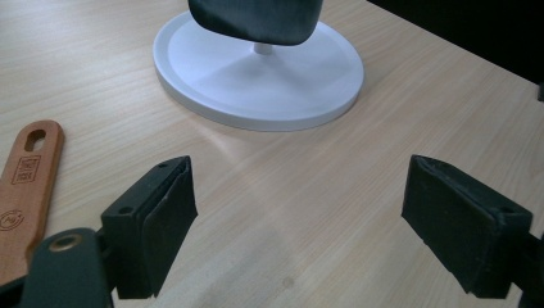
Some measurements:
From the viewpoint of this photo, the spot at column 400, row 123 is 25 cm away.
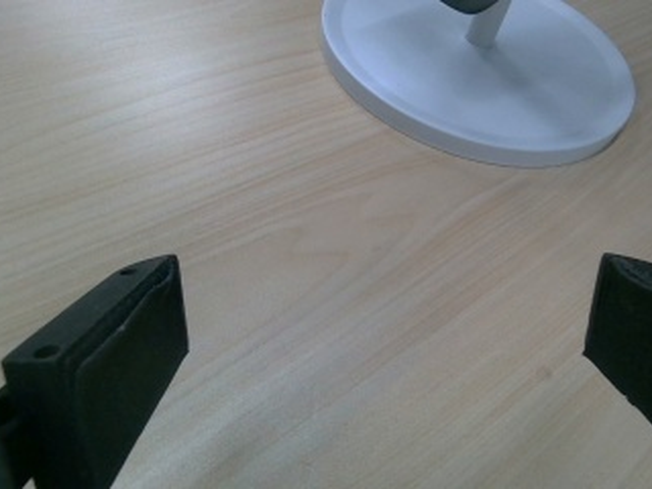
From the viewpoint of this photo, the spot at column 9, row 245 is 17 cm away.
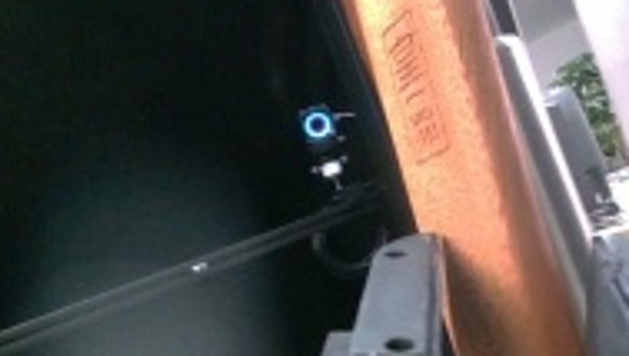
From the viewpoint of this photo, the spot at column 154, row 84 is 151 cm away.
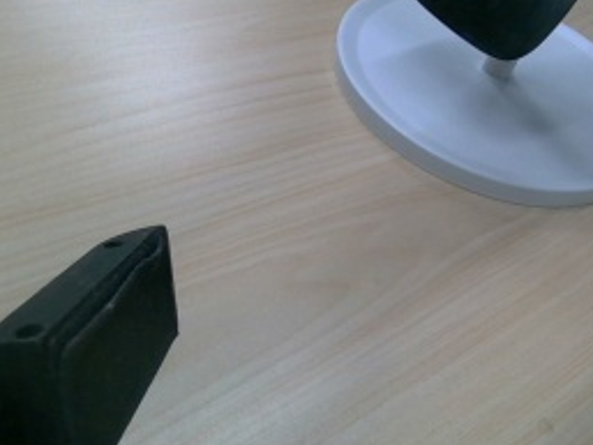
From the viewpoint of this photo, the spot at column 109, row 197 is 22 cm away.
